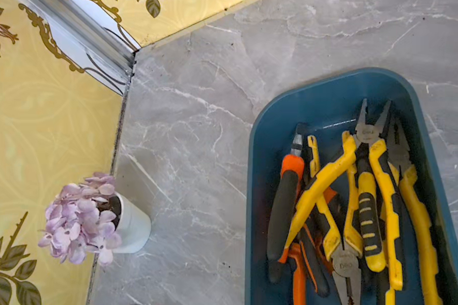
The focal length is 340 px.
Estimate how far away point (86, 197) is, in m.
0.370
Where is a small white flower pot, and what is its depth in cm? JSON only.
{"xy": [135, 220], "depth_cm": 41.9}
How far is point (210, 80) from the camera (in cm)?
52.1
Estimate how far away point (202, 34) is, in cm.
58.3
